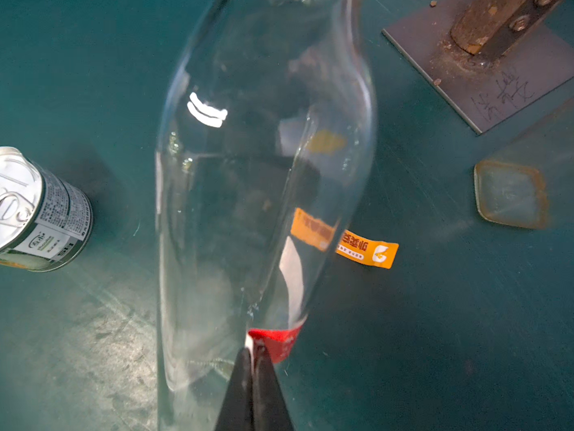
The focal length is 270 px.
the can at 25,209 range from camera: 167 mm
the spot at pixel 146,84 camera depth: 278 mm
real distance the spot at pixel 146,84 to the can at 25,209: 173 mm
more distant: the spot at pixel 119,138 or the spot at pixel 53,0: The spot at pixel 53,0
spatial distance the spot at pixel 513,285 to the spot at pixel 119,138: 368 mm
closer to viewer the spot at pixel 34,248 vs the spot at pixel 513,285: The spot at pixel 34,248
